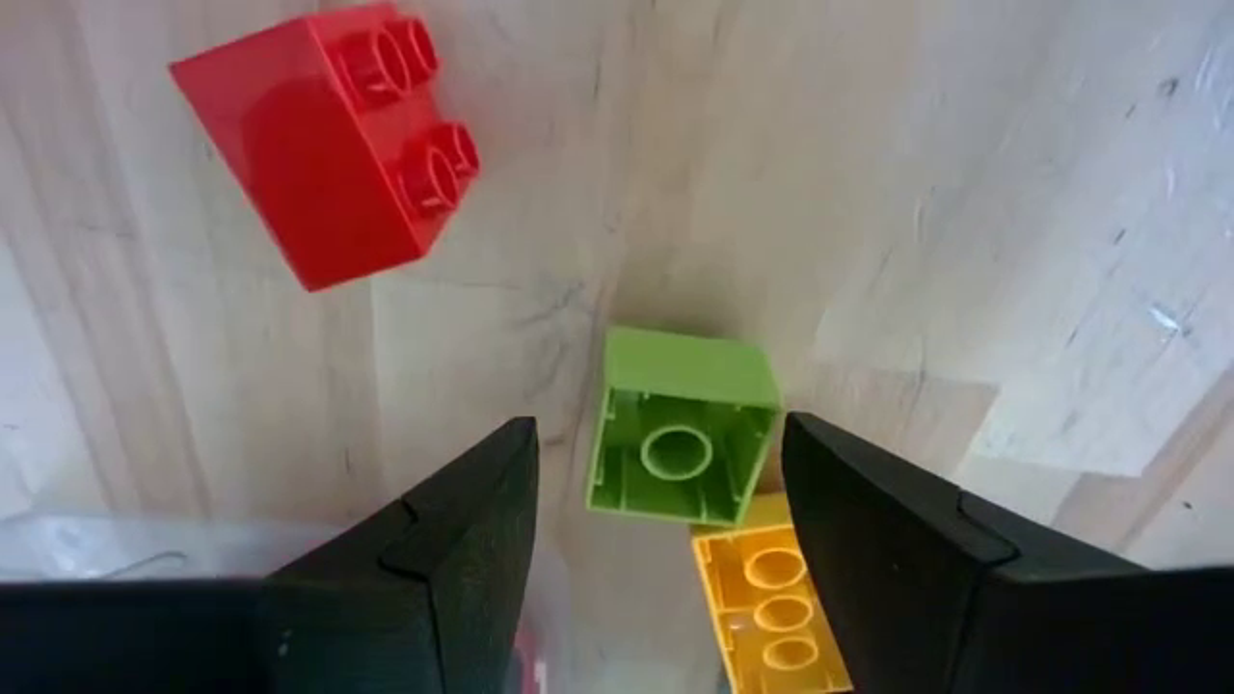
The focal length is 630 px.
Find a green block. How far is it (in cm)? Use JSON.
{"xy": [691, 394], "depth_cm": 10.9}
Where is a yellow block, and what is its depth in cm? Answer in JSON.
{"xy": [768, 619], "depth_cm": 14.3}
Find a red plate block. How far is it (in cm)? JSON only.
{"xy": [353, 164], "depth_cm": 8.1}
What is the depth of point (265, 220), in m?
0.085
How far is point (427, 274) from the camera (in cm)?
12.4
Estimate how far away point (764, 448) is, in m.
0.112
